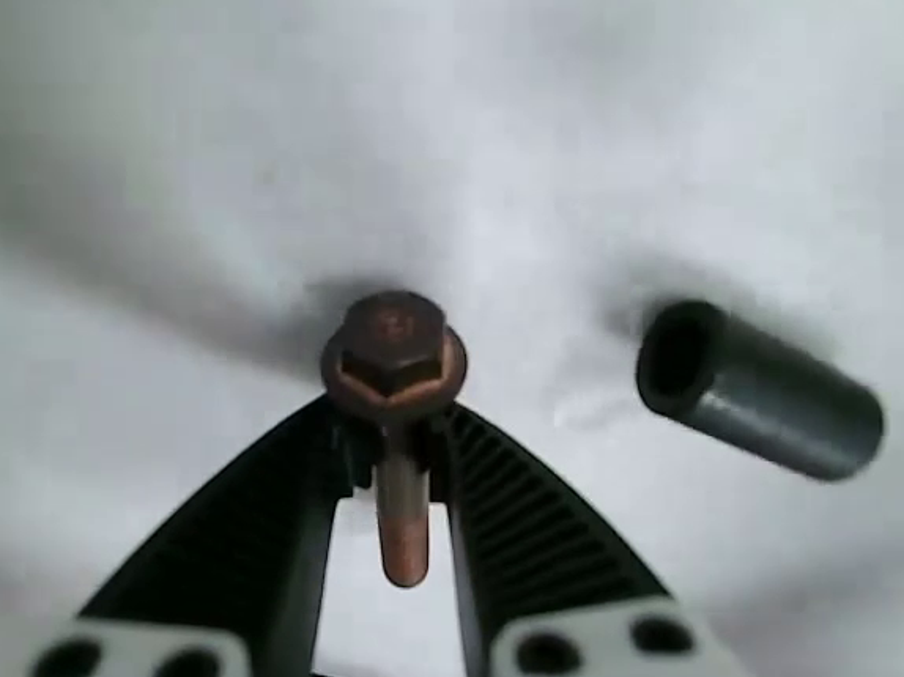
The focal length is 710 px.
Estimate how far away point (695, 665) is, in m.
0.074
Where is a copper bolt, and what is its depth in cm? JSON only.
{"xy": [394, 366], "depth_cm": 11.0}
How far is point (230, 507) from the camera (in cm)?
10.0
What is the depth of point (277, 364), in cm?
13.9
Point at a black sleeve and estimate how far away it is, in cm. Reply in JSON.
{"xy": [759, 394], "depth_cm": 12.5}
